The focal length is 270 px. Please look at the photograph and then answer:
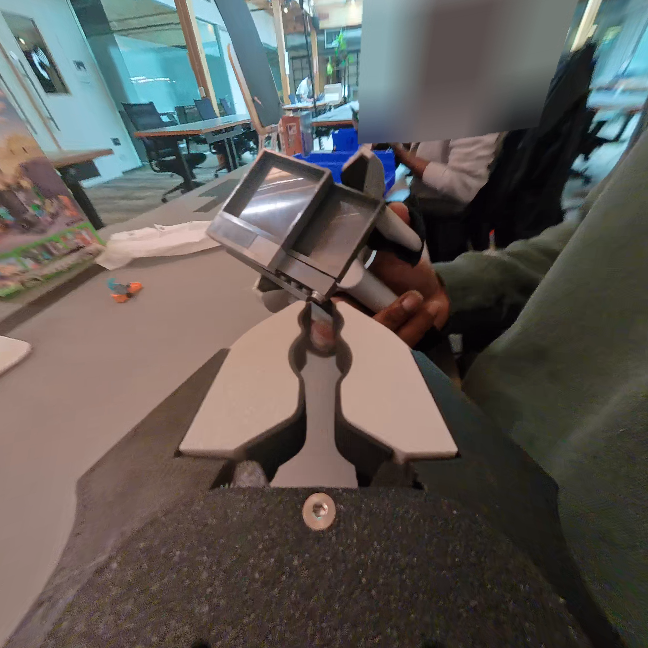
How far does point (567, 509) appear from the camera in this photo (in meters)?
0.12

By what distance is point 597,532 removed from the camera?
0.348ft

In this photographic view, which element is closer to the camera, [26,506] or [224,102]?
[26,506]

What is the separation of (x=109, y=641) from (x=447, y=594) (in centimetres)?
4.7

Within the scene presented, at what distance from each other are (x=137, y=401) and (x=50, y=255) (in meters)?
0.42

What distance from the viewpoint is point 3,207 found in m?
0.42

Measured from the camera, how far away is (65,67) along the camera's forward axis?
13.391 feet

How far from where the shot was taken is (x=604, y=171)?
110.19 inches

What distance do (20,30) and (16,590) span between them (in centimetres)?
647.3

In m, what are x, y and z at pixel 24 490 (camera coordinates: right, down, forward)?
(-0.227, 0.126, 0.206)

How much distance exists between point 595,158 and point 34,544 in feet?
16.10

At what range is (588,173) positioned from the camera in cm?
294.7

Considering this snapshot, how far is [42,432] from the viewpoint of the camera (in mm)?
244

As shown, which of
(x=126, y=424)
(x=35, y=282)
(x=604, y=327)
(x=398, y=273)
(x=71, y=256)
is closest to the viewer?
(x=604, y=327)

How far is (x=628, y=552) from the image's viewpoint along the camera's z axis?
9.7 centimetres

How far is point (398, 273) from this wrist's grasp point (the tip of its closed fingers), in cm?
10.5

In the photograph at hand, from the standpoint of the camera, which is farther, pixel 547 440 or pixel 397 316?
pixel 397 316

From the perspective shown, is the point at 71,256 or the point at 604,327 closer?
the point at 604,327

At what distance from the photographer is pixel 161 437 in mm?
64

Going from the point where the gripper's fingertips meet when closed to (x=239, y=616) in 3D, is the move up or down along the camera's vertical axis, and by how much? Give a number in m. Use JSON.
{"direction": "down", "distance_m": 0.050}

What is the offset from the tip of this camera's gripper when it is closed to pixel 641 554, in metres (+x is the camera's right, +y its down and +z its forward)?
(0.112, 0.090, -0.049)

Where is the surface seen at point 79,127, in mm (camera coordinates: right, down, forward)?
(-3886, -3134, 4327)

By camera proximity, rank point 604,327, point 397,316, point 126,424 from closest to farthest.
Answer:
point 604,327
point 397,316
point 126,424

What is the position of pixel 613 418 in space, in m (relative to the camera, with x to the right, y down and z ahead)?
(0.117, 0.038, 0.110)

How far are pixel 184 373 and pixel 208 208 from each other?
66.2 centimetres

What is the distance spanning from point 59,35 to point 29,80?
0.93 meters

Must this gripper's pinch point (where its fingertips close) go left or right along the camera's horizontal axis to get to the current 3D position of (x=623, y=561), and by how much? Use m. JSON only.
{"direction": "right", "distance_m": 0.109}
